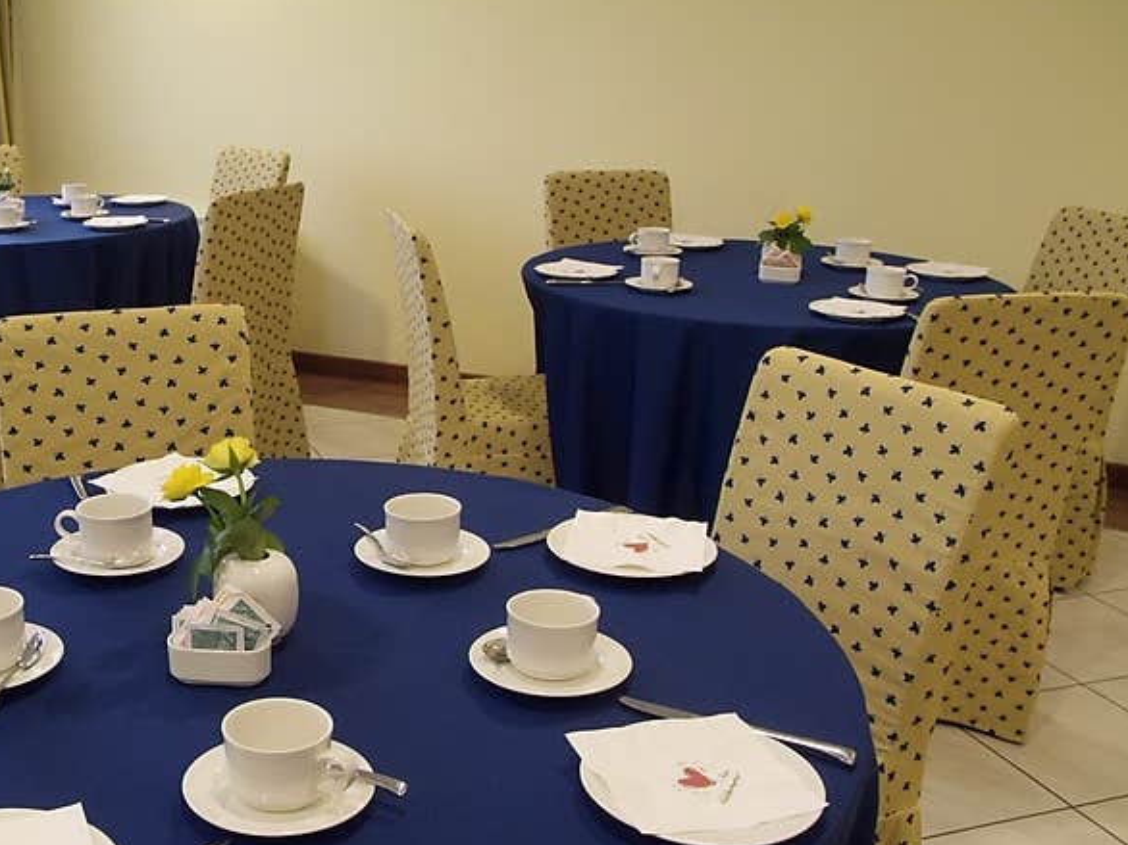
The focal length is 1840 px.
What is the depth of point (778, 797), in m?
1.496
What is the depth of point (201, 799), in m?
1.494
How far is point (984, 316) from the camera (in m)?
2.541
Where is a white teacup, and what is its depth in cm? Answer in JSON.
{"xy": [278, 751], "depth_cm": 145.4}
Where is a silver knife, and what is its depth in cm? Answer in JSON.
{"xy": [761, 730], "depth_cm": 159.8}
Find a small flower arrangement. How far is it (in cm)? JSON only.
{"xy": [226, 507], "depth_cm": 172.8}
